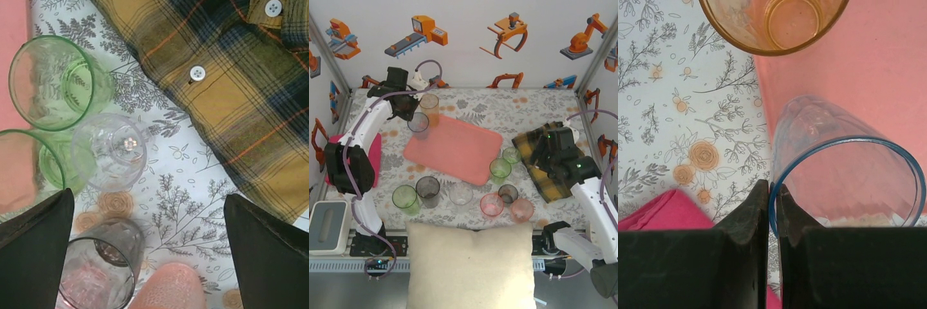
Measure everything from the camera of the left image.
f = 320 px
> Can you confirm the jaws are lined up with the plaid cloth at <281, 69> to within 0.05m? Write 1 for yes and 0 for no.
0
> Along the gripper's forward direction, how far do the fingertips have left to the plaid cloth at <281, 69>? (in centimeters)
approx. 13.2cm
